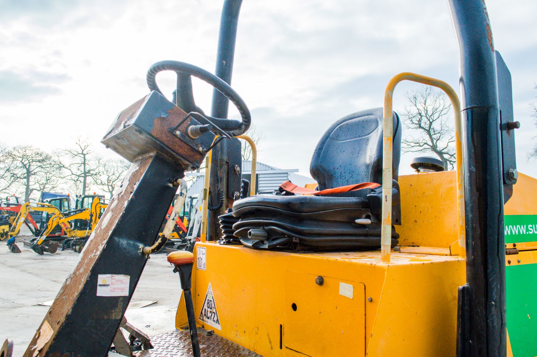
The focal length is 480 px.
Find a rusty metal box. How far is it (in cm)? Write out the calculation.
Pixel: (157, 132)
Edges: (114, 123), (210, 144)
Apparent size = sqrt((210 - 114)**2 + (144 - 123)**2) = 98 px
Actual size ~ 33.4 cm
Distance = focal length * actual size / apparent size = 480 * 33.4 / 98 = 163.6 cm
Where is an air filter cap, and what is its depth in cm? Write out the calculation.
Pixel: (427, 164)
Edges: (410, 163), (443, 166)
Apparent size = sqrt((443 - 410)**2 + (166 - 163)**2) = 33 px
Actual size ~ 16.6 cm
Distance = focal length * actual size / apparent size = 480 * 16.6 / 33 = 241.5 cm
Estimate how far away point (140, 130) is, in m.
1.563
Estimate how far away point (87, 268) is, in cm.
149.1
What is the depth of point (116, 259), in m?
1.511
